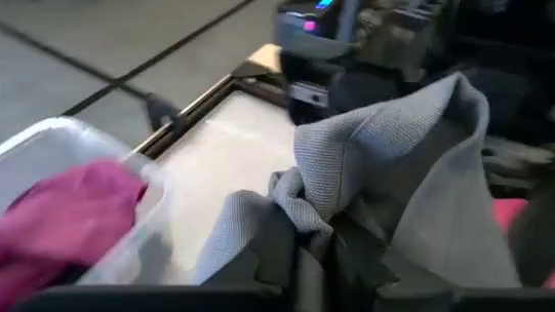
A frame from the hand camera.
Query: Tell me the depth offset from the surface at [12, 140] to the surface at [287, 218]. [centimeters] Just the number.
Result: -24.2
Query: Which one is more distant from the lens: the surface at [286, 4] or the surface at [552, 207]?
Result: surface at [286, 4]
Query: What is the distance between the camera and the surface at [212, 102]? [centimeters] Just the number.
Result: 60.8
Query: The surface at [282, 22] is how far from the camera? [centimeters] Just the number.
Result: 171.1
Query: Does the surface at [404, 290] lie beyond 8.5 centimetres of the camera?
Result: Nope
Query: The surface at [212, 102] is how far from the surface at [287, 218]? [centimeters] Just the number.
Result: 54.4
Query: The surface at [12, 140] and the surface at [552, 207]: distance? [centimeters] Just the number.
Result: 42.3
